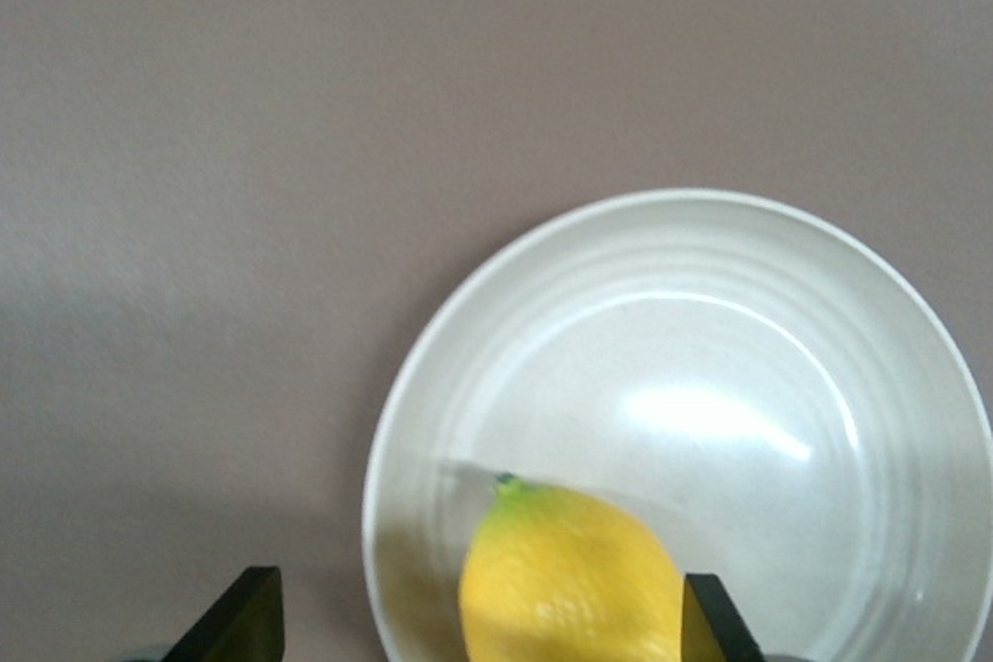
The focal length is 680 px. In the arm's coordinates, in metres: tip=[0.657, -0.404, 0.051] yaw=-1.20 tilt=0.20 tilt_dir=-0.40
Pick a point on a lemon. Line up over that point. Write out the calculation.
Lemon: pixel (574, 631)
Where the gripper would land: (482, 597)
Gap right in the picture ≈ 0.021 m
Gap up in the picture ≈ -0.005 m
Picture right, in the arm's axes = (cos(yaw), sin(yaw)) = (cos(-1.20), sin(-1.20)) = (0.362, -0.932)
Picture up, in the arm's axes = (-sin(yaw), cos(yaw)) = (0.932, 0.362)
Move = gap right * picture right + gap up * picture up = 0.021 * (0.362, -0.932) + (-0.005) * (0.932, 0.362) = (0.003, -0.021) m
Target = tip + move = (0.657, -0.404) + (0.003, -0.021) = (0.660, -0.425) m
Distance to move = sqrt(0.003^2 + (-0.021)^2) = 0.021 m
Lined up before moving (within 0.02 m)? 0.021 >= 0.02, so no
